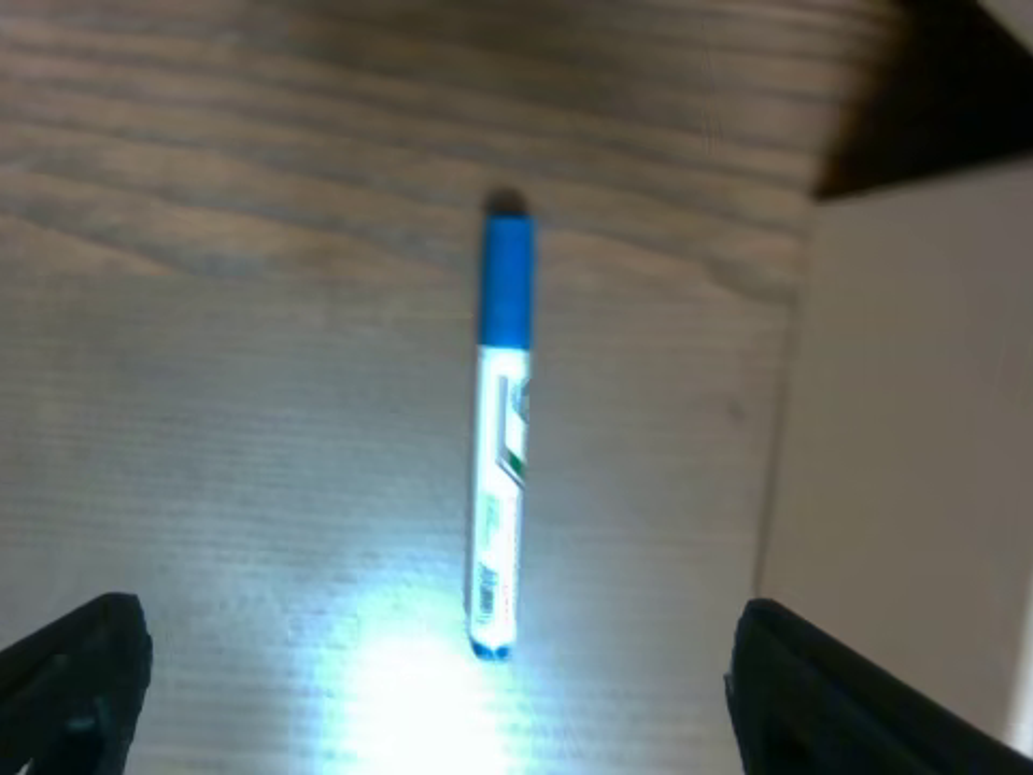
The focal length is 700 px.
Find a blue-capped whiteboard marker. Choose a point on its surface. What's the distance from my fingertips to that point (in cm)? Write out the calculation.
Where the fingertips would meet: pixel (424, 636), depth ≈ 9.5 cm
Blue-capped whiteboard marker: pixel (508, 250), depth ≈ 20.7 cm
Forward = object depth - fingertip depth = 20.7 - 9.5 = 11.2 cm
Right of the fingertips ≈ 2.4 cm
Down from the fingertips ≈ -7.5 cm
Distance = √(forward² + right² + down²) = √(11.2² + 2.4² + (-7.5)²) = 13.7 cm
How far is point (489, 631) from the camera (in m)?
0.220
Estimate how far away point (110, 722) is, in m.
0.087
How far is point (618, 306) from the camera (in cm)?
22.2
